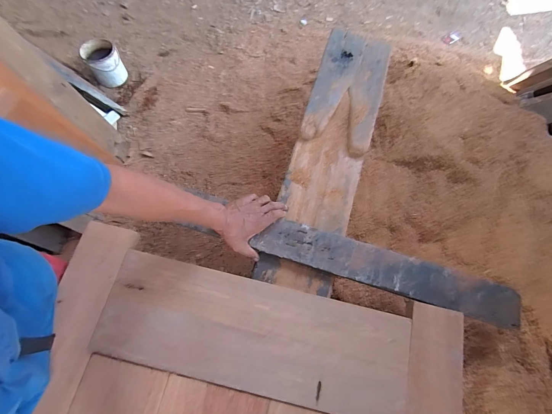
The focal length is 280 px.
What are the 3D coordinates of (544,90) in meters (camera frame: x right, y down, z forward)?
(1.211, -0.526, 1.282)

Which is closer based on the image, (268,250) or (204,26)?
(268,250)

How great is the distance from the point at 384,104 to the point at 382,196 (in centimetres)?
42.7

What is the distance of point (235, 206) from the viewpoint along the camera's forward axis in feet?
2.047

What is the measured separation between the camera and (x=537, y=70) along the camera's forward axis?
1428 millimetres

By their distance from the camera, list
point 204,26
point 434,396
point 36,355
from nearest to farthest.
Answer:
point 36,355
point 434,396
point 204,26

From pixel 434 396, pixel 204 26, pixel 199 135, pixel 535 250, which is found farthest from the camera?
pixel 204 26

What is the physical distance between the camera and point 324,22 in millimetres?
1915

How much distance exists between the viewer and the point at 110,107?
151.6 centimetres

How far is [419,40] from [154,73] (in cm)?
167.4

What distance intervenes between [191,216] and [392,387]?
0.499 metres

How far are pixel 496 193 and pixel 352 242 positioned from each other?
1.671 feet

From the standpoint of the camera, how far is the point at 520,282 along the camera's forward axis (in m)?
0.706

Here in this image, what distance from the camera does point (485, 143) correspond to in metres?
0.882

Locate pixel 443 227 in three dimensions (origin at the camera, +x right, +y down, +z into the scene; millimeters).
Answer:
(478, 59, 813)

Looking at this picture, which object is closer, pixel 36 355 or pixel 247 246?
pixel 36 355

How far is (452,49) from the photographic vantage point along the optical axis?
1.785 meters

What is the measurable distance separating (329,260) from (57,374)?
572 millimetres

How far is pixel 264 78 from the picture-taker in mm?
1695

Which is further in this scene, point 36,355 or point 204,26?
point 204,26

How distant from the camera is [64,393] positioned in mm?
529

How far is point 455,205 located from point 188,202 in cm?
74.6

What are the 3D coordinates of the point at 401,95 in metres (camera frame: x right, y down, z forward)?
(0.494, -0.442, 1.124)
